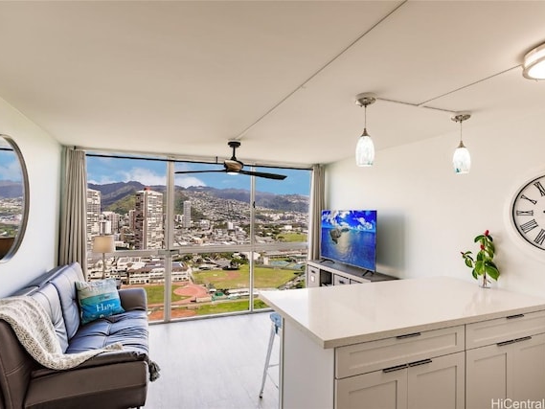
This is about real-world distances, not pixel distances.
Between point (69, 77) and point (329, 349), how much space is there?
206 cm

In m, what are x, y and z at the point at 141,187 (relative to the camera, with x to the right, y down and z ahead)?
(-1.81, -0.24, 4.22)

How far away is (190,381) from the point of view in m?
2.77

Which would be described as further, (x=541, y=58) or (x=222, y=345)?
(x=222, y=345)

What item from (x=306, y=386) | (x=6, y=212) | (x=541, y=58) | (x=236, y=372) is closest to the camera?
(x=541, y=58)

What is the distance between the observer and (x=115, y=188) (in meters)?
4.10

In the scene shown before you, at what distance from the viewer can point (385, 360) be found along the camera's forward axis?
5.24 ft

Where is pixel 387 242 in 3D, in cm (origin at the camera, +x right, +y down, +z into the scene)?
(139, 46, 380)

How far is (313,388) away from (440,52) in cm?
180

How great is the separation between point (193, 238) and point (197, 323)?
1.17 m

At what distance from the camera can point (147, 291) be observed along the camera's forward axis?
424 cm

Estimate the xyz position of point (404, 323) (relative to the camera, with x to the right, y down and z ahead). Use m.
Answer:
(0.71, 0.64, 1.69)

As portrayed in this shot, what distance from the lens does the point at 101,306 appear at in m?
3.02

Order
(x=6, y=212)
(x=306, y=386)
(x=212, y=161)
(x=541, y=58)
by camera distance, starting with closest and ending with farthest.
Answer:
(x=541, y=58), (x=306, y=386), (x=6, y=212), (x=212, y=161)

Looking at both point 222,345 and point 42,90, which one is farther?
point 222,345

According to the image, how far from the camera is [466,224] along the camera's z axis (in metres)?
2.88

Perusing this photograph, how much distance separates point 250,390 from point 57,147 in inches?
133

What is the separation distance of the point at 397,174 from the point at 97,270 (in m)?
3.95

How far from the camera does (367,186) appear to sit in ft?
13.7

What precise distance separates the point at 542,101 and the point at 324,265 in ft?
9.72

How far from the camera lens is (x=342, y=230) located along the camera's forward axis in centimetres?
424

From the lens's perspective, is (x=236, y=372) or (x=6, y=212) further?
(x=236, y=372)

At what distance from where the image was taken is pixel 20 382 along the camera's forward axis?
5.29ft
